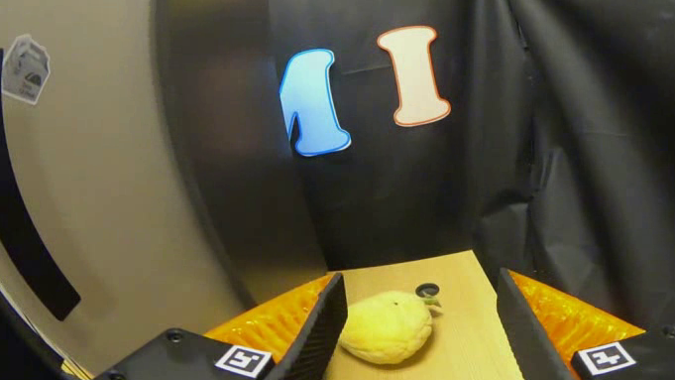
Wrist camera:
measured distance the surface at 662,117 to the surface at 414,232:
74.4cm
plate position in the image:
no plate visible
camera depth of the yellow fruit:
48.1cm
